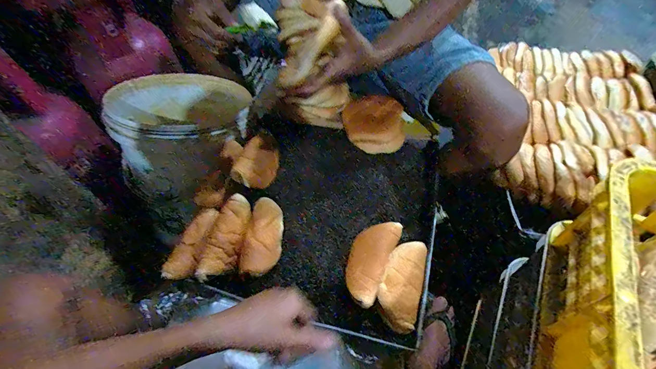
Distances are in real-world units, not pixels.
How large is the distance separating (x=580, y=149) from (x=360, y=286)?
0.610m

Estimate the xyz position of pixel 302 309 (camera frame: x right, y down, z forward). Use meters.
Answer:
(-0.030, 0.151, 0.357)

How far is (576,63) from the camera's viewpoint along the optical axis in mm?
933

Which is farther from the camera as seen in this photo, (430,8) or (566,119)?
(566,119)

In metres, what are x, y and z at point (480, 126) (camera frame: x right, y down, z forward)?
(0.313, -0.119, 0.609)

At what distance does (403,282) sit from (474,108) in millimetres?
375

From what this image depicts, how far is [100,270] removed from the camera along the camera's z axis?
489 millimetres

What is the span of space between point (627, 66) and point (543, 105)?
0.401 m

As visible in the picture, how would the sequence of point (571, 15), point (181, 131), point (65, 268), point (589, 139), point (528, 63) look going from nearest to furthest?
point (65, 268) < point (181, 131) < point (589, 139) < point (528, 63) < point (571, 15)

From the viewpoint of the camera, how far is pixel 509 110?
581 mm

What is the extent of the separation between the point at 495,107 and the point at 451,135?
0.314 ft

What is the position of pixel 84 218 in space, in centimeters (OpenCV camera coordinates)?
(-42.0, 5.8, 51.2)

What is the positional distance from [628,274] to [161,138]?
2.280 feet

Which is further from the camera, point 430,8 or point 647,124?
point 647,124

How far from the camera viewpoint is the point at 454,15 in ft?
2.012

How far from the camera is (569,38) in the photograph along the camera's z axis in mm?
1659

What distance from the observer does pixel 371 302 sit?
47.4 cm

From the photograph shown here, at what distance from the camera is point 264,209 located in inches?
22.18

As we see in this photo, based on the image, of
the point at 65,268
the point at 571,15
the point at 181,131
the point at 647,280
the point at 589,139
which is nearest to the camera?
the point at 647,280

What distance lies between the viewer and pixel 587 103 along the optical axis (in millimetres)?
780

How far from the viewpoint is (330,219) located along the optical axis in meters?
0.594

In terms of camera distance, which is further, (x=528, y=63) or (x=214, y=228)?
(x=528, y=63)

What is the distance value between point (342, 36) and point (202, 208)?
428 mm
